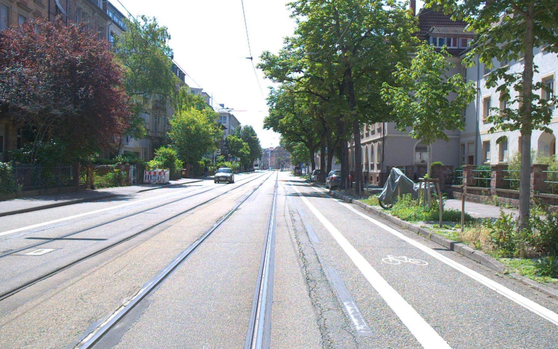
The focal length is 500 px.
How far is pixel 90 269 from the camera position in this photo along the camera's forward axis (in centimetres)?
753

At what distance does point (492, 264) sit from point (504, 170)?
12901 mm

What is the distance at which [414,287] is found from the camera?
6881mm

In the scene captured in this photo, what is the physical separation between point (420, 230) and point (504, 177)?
9041 mm

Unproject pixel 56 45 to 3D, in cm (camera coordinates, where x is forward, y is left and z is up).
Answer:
(2445, 1083, 599)

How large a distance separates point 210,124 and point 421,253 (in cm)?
6432

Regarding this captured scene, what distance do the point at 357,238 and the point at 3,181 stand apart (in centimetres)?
1614

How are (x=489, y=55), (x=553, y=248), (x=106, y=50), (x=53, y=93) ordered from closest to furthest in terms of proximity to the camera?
1. (x=553, y=248)
2. (x=489, y=55)
3. (x=53, y=93)
4. (x=106, y=50)

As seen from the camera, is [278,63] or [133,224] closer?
[133,224]

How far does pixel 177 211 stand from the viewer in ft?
57.5

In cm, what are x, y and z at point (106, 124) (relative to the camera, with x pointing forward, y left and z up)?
(2579, 886, 245)

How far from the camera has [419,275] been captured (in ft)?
25.0

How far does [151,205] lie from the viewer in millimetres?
20326

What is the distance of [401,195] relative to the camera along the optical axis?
1867cm

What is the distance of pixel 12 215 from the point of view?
16489mm

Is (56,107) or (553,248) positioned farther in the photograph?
(56,107)

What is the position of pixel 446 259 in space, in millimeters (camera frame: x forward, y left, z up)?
(9204, -3081, -1479)

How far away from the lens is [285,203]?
22309mm

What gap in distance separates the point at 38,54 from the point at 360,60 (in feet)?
56.9

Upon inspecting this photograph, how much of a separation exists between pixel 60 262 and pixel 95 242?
2150 millimetres

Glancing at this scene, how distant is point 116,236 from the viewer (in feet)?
36.2

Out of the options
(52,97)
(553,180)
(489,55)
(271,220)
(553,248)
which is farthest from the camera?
(52,97)

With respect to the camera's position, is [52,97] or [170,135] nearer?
[52,97]
